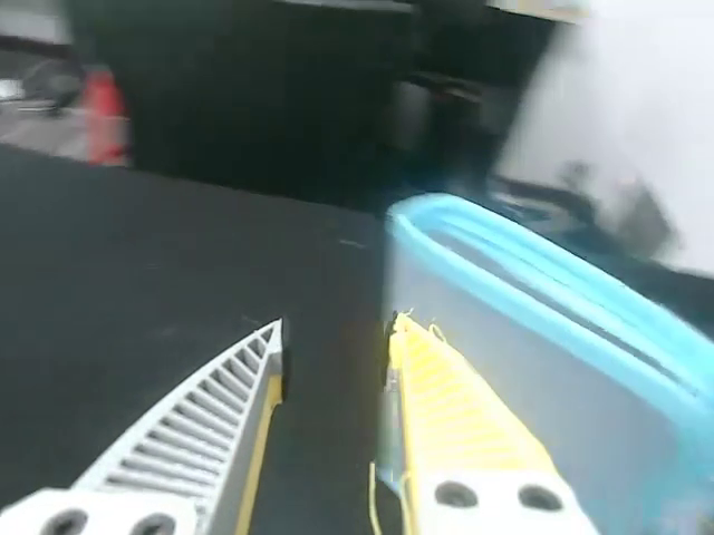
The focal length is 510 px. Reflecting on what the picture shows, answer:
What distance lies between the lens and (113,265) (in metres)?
0.471

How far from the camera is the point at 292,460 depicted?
0.341 meters

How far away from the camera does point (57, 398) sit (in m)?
0.361

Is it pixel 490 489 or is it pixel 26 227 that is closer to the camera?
pixel 490 489

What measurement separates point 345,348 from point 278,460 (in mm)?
111

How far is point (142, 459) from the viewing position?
8.4cm

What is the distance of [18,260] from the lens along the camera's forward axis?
1.524ft

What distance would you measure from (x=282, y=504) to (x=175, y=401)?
0.253 m

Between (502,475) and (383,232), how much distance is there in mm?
481

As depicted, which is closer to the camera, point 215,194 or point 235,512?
point 235,512

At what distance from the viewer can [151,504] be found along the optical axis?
7.1 cm

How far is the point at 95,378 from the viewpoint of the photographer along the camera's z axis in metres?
0.377

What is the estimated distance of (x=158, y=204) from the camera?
0.553 meters

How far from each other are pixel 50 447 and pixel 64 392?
44 millimetres

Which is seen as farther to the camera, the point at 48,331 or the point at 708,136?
the point at 708,136

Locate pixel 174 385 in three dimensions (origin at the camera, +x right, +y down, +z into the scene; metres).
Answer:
(-0.127, 0.092, 0.379)

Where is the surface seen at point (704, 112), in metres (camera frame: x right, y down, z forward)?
(0.761, -0.316, 1.072)
